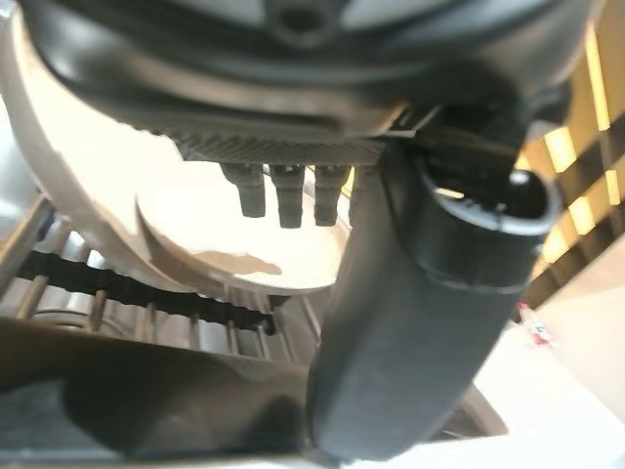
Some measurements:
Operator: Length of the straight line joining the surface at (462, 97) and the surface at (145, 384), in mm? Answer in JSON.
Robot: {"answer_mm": 98}
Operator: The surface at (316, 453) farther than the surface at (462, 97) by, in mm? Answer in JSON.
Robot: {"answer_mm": 51}
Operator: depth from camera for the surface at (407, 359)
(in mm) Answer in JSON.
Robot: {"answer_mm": 64}
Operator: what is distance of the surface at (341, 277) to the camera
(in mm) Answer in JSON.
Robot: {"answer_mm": 77}
